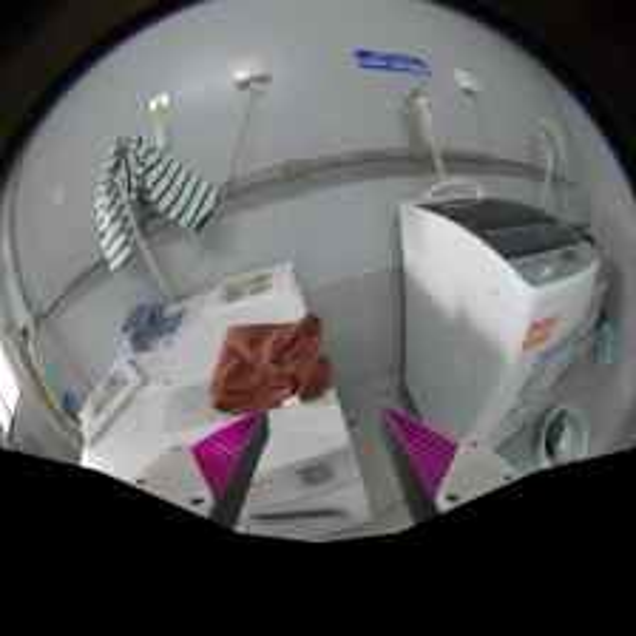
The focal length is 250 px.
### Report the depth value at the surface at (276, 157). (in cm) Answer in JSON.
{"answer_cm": 59}

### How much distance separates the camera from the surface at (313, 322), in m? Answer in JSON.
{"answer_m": 0.42}

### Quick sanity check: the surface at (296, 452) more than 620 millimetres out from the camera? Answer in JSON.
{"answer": false}

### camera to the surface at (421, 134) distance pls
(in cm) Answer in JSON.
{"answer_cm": 57}

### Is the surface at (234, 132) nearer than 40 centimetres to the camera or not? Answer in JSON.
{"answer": false}

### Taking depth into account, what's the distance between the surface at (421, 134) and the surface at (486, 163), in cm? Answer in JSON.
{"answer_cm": 28}

